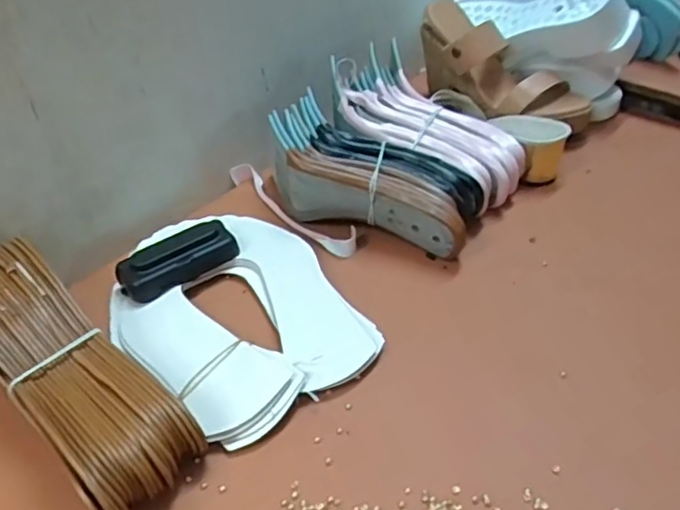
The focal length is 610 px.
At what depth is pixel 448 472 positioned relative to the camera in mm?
410

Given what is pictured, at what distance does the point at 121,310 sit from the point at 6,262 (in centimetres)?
10.0

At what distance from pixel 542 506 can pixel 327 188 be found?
0.317 meters

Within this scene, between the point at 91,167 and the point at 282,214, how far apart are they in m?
0.190

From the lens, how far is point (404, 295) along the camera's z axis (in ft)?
1.819

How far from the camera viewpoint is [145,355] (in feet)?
1.599

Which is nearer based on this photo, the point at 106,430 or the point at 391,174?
the point at 106,430

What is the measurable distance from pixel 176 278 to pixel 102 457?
0.636ft

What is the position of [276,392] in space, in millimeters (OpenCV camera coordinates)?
(-46, 100, 442)

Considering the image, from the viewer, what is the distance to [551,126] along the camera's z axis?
0.639 meters

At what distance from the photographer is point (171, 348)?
0.486m

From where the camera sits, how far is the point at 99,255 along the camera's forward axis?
57.9 centimetres

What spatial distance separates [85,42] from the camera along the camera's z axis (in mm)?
505

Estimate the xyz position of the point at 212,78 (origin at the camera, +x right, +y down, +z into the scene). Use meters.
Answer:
(-0.129, -0.179, 0.616)

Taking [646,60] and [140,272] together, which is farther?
[646,60]

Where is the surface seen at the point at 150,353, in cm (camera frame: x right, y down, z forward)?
(-15.2, 7.9, 48.6)

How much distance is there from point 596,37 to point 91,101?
0.536 m

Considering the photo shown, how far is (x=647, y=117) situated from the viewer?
0.747m

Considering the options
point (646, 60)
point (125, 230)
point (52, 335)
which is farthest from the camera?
point (646, 60)

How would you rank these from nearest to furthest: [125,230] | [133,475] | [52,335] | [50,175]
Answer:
1. [133,475]
2. [52,335]
3. [50,175]
4. [125,230]

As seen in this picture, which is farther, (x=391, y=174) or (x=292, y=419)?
(x=391, y=174)

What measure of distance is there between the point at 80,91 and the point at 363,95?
281 millimetres

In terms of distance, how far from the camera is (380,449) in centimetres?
42.8
